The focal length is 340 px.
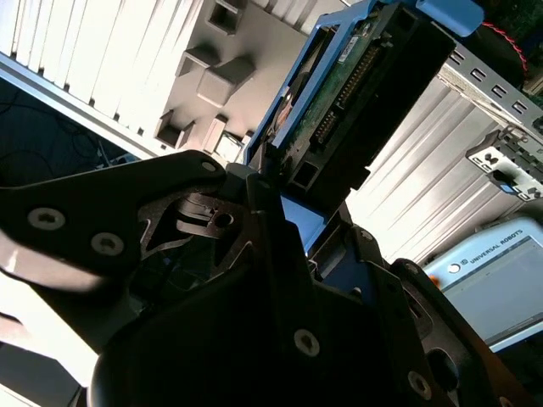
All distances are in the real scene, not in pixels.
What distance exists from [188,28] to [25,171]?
4.957 ft

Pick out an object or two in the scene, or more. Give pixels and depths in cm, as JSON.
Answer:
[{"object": "connector pins", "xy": [344, 97], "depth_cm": 12.1}]

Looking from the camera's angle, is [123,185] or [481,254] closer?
[123,185]

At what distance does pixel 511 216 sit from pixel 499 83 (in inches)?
12.00

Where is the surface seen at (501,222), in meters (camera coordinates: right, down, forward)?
(0.330, 0.030, 0.476)

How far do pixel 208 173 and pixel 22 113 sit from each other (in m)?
1.691

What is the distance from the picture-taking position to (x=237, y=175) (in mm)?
125

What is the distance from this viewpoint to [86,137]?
1.429m

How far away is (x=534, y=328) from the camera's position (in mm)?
543

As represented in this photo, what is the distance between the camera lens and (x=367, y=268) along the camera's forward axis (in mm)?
104

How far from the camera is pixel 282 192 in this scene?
130 millimetres

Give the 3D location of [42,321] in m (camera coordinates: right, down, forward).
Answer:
(-0.046, 0.024, 0.067)

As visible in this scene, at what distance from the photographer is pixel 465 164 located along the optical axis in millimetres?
462

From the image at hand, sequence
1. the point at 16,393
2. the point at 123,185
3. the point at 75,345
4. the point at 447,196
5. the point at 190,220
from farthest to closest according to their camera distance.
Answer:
the point at 447,196 → the point at 16,393 → the point at 190,220 → the point at 123,185 → the point at 75,345

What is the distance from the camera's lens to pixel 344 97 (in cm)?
12.1

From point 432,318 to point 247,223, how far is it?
6.6 cm

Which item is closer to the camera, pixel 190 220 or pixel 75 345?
pixel 75 345

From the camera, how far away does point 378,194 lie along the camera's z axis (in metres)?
0.501
